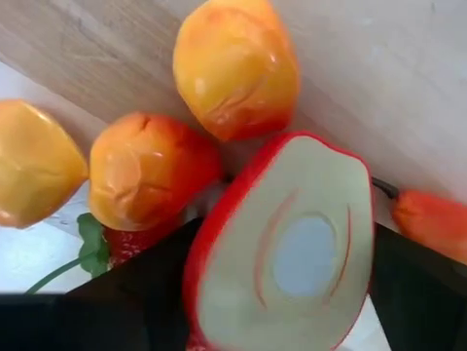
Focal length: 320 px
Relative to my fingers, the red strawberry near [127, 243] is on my left.
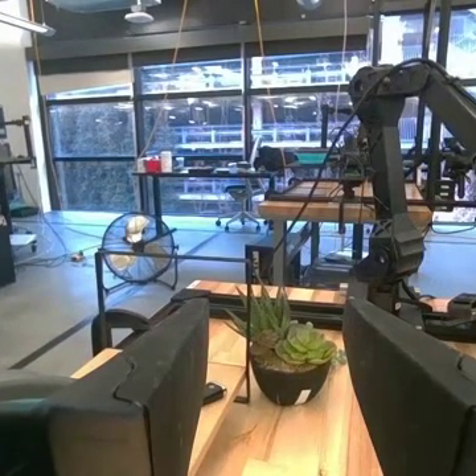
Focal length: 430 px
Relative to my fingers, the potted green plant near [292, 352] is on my right.
